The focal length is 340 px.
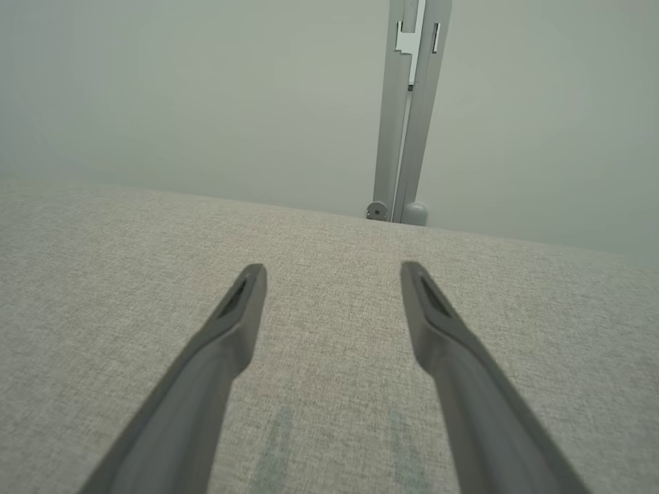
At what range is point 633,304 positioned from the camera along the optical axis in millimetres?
221

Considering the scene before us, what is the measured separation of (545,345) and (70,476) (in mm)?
230

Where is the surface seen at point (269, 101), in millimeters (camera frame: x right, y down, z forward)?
(-99, -240, 548)

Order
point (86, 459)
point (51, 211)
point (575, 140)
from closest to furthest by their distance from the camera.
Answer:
point (86, 459) → point (51, 211) → point (575, 140)

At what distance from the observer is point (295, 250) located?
0.841ft

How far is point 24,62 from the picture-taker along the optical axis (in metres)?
0.613

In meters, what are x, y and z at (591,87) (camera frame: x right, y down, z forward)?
(0.344, -0.210, 0.439)

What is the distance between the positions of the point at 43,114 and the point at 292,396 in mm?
858

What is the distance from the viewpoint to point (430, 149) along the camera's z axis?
0.536m

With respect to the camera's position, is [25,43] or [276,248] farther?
[25,43]

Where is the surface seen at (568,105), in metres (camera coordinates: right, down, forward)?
(0.323, -0.192, 0.456)

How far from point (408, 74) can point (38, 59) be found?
2.264 feet

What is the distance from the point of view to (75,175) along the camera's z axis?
747 mm

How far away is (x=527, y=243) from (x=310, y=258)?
0.189 m

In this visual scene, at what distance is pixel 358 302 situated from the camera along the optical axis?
0.681 feet

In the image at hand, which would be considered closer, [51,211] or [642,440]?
[642,440]

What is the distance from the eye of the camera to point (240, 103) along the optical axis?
561mm

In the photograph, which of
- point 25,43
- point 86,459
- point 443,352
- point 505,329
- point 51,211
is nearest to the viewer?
point 443,352

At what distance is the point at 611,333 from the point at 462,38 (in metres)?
0.410

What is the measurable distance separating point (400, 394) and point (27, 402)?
17.2cm

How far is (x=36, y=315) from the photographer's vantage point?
0.616 feet

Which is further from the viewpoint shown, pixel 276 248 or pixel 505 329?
pixel 276 248

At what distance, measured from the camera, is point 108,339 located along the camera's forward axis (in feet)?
0.577
